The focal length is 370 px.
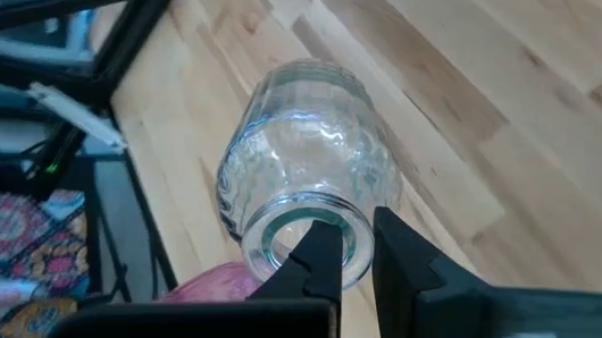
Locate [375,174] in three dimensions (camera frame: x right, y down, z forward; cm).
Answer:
(2.2, 0.1, 10.8)

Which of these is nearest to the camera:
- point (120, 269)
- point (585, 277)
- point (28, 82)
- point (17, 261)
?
point (585, 277)

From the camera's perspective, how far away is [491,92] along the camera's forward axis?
272 millimetres

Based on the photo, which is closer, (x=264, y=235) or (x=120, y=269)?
(x=264, y=235)

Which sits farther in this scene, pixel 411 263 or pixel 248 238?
pixel 248 238

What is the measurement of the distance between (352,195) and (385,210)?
0.011 meters

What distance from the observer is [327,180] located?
0.102 metres

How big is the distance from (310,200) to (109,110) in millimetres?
637

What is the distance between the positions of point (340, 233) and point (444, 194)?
8.85 inches

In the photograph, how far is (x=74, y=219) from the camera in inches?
88.35

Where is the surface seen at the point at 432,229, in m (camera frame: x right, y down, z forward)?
(0.105, 0.048, 0.290)

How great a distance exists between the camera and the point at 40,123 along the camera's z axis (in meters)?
2.840

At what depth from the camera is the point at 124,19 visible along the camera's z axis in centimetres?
59.3

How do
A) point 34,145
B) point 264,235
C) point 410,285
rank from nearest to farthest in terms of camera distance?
point 410,285
point 264,235
point 34,145

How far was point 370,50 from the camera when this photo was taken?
33.8cm

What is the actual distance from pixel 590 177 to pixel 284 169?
230mm

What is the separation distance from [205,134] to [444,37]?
304 millimetres

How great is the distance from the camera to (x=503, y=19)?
10.65 inches

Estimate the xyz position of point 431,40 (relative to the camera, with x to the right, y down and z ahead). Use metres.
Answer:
(0.110, -0.109, 0.304)

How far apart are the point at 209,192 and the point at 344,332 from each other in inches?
9.06

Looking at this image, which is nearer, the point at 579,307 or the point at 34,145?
the point at 579,307

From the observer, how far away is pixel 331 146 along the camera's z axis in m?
0.106

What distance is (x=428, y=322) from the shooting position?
0.200 ft
